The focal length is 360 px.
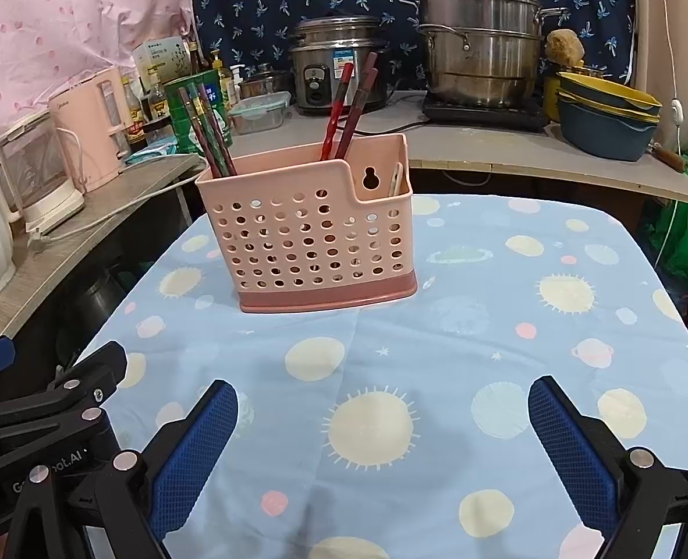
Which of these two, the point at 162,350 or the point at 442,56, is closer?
the point at 162,350

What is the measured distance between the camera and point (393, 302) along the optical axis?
0.34 meters

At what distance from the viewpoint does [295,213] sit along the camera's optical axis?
0.978 feet

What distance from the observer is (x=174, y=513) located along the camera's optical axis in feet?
0.22

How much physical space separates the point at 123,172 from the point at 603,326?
904mm

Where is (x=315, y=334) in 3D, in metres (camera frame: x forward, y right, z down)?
(0.329, -0.027, 0.050)

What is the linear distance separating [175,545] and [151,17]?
4.326 ft

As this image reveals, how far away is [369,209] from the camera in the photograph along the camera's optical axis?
297 millimetres

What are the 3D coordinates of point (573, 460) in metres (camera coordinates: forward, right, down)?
(0.070, 0.057, 0.047)

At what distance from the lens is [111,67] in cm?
54.4

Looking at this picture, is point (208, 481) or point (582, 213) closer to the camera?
point (208, 481)

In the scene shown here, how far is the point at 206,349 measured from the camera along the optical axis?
1.097ft

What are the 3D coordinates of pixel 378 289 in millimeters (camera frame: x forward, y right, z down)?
(347, 33, 10)

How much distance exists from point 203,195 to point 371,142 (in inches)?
6.28

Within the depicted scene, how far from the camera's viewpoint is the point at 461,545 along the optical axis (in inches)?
6.55

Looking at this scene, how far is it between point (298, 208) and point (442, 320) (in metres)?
0.16

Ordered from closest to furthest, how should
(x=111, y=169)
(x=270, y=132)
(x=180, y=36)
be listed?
(x=111, y=169) < (x=270, y=132) < (x=180, y=36)

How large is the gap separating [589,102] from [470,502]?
669 millimetres

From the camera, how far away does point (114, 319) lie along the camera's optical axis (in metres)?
0.40

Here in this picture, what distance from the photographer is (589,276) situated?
1.083 ft

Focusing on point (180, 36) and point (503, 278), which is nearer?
point (503, 278)

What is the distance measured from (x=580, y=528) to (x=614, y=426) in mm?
87

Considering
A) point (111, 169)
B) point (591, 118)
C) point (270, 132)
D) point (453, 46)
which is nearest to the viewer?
point (591, 118)
